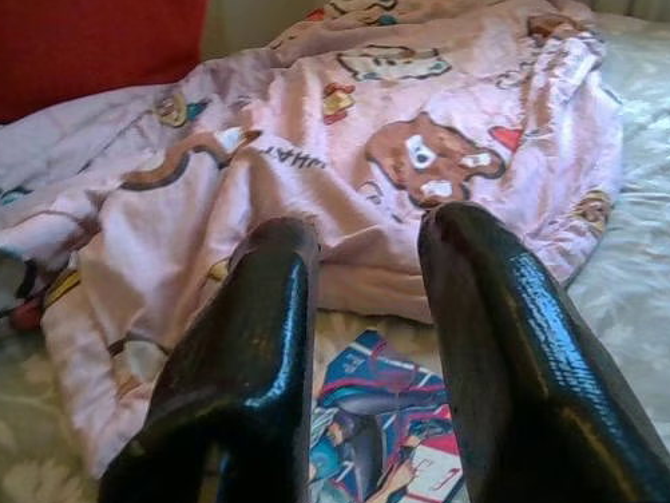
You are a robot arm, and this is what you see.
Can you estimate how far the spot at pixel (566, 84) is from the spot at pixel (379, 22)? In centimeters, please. ~45.6 cm
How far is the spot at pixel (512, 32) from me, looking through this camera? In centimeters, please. ~105.6 cm
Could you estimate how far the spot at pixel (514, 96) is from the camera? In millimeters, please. ~896 mm
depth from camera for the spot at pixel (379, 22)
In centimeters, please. ~114.4 cm
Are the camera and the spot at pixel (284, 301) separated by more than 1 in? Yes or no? yes
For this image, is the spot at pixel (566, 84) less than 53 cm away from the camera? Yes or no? no
